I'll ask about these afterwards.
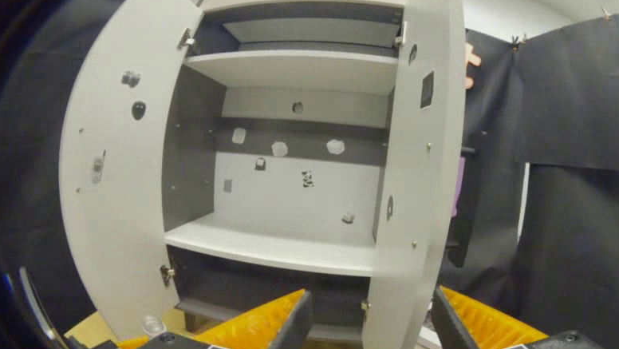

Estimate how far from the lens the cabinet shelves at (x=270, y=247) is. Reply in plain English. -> The distance from the camera to the cabinet shelves at (x=270, y=247) comes out to 540 mm.
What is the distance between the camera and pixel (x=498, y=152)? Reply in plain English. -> The distance from the camera to pixel (x=498, y=152) comes out to 852 mm.
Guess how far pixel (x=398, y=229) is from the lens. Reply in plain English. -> From the viewpoint of this photo, pixel (x=398, y=229) is 276 mm away.
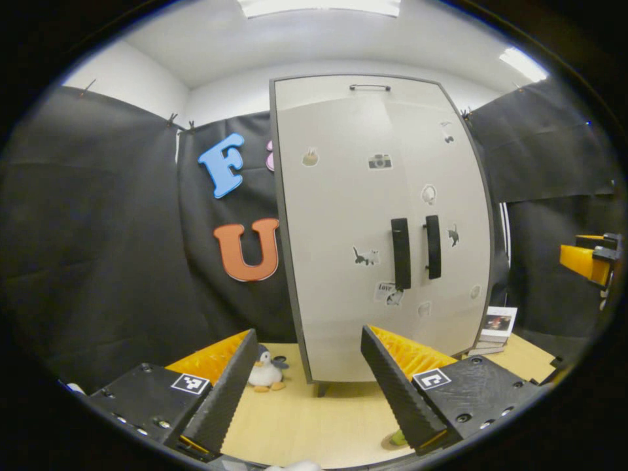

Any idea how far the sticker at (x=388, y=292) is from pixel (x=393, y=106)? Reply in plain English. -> The sticker at (x=388, y=292) and pixel (x=393, y=106) are 513 mm apart.
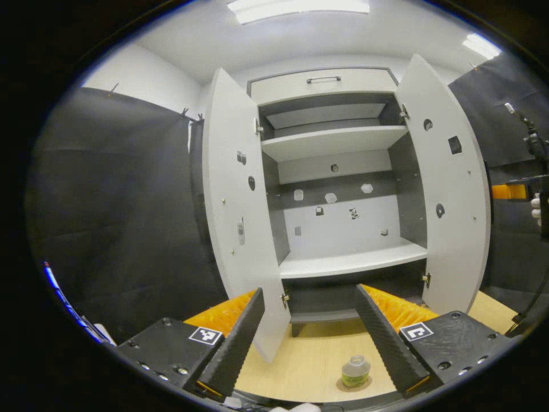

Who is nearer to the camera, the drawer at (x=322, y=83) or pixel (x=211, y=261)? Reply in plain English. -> In this photo, of the drawer at (x=322, y=83) and pixel (x=211, y=261), the one closer to the camera is the drawer at (x=322, y=83).
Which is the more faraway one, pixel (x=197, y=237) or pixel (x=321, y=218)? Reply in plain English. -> From the camera's viewpoint, the farther of pixel (x=197, y=237) and pixel (x=321, y=218) is pixel (x=197, y=237).
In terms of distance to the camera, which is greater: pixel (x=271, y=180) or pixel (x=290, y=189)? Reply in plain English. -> Comparing how far pixel (x=271, y=180) and pixel (x=290, y=189) are from the camera, the farther is pixel (x=290, y=189).
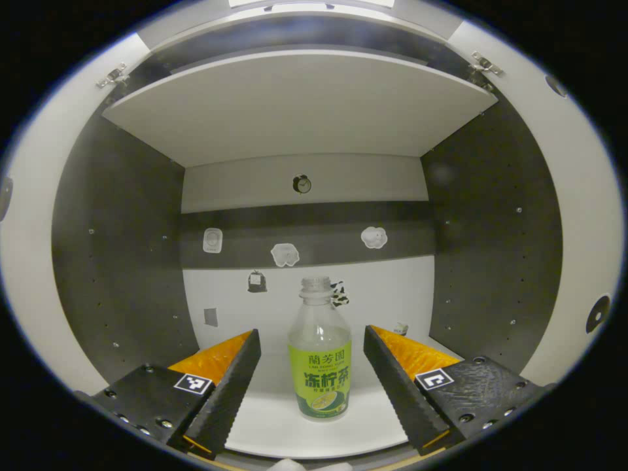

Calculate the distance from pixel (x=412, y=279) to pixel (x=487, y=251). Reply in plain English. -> Going straight from pixel (x=412, y=279) to pixel (x=487, y=251) covers 160 mm.
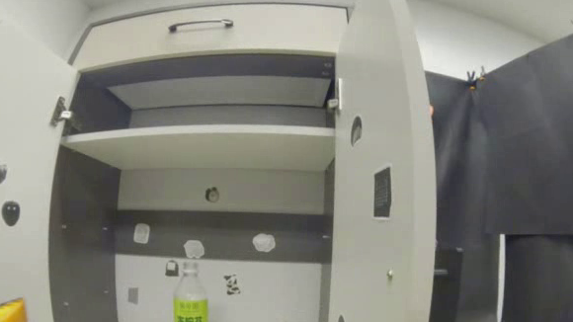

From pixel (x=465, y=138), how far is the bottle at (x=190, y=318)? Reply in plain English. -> The direct distance between pixel (x=465, y=138) and the bottle at (x=190, y=318) works out to 1106 mm.
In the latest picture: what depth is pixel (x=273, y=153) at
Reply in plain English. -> The estimated depth of pixel (x=273, y=153) from the camera is 585 mm.
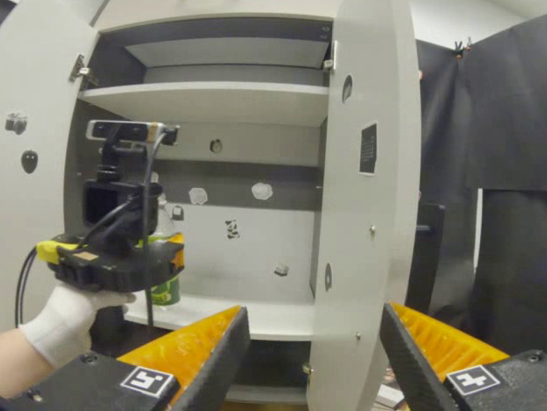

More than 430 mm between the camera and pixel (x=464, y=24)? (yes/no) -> Yes.
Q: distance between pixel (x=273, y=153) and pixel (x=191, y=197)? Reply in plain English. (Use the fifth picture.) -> A string stretched from pixel (x=273, y=153) to pixel (x=191, y=197) would measure 227 mm.
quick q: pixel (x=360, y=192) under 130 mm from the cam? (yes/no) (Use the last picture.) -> No.
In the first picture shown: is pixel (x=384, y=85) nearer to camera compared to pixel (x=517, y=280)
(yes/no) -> Yes.
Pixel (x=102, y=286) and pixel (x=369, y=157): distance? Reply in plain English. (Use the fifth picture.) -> The distance separating pixel (x=102, y=286) and pixel (x=369, y=157) is roughly 618 mm.
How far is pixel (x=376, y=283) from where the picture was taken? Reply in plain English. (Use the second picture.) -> The picture puts pixel (x=376, y=283) at a depth of 410 mm.
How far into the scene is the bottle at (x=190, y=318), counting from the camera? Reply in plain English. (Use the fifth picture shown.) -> The bottle at (x=190, y=318) has a depth from the camera of 455 mm.
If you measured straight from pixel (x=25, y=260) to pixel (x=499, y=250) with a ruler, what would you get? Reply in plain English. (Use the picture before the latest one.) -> The real-world distance between pixel (x=25, y=260) and pixel (x=499, y=250) is approximately 1320 mm.
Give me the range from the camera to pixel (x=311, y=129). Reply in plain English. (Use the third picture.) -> The distance from the camera to pixel (x=311, y=129) comes out to 716 mm.
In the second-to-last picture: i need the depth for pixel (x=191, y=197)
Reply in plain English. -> Measured from the camera, pixel (x=191, y=197) is 671 mm away.
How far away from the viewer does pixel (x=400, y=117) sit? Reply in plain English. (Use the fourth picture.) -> The estimated depth of pixel (x=400, y=117) from the camera is 235 mm.
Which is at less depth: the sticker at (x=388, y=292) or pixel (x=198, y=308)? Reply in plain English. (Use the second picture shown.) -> Of the two, the sticker at (x=388, y=292) and pixel (x=198, y=308), the one nearest the camera is the sticker at (x=388, y=292).
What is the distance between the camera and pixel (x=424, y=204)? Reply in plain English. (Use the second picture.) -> The camera sees pixel (x=424, y=204) at a depth of 410 mm.
